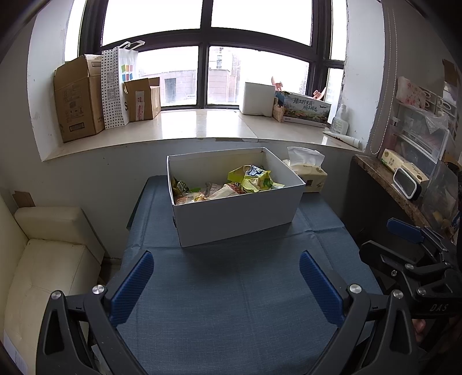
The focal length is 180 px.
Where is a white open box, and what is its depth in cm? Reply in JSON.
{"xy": [234, 215], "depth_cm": 34.9}
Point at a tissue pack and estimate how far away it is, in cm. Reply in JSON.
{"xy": [307, 170], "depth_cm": 50.9}
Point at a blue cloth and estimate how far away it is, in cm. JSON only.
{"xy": [231, 303], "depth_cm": 27.5}
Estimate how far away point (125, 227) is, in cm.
70.6
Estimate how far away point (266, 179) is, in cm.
37.0
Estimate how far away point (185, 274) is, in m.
0.32
